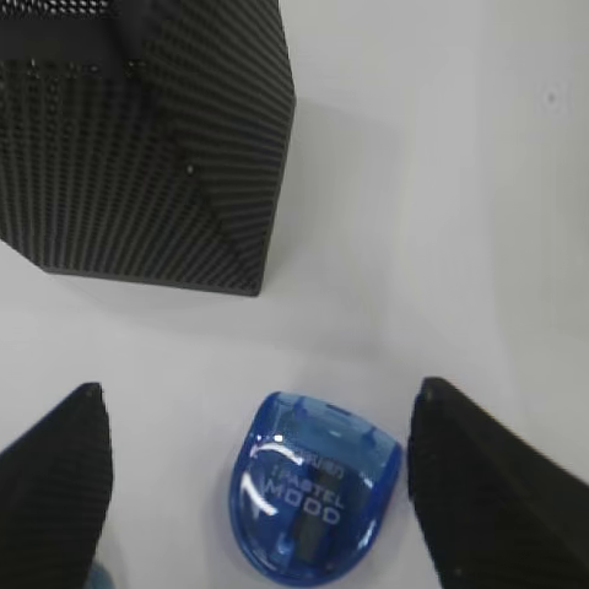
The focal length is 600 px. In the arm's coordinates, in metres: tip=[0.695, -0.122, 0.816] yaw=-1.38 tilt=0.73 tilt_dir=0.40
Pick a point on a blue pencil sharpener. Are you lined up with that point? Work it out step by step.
Blue pencil sharpener: at (317, 503)
Where the gripper would land if it went straight down: (276, 407)
Gap right in the picture ≈ 0.009 m
Gap up in the picture ≈ -0.022 m
Picture right, in the arm's axes = (cos(yaw), sin(yaw)) = (cos(-1.38), sin(-1.38)) = (0.190, -0.982)
Picture up, in the arm's axes = (-sin(yaw), cos(yaw)) = (0.982, 0.190)
Move = gap right × picture right + gap up × picture up = 0.009 × (0.190, -0.982) + (-0.022) × (0.982, 0.190) = (-0.020, -0.013) m
Target = tip + move = (0.695, -0.122) + (-0.020, -0.013) = (0.675, -0.135) m
Length of the move = √((-0.020)² + (-0.013)²) = 0.024 m
Lined up (within 0.02 m)? 0.024 ≥ 0.02, so no
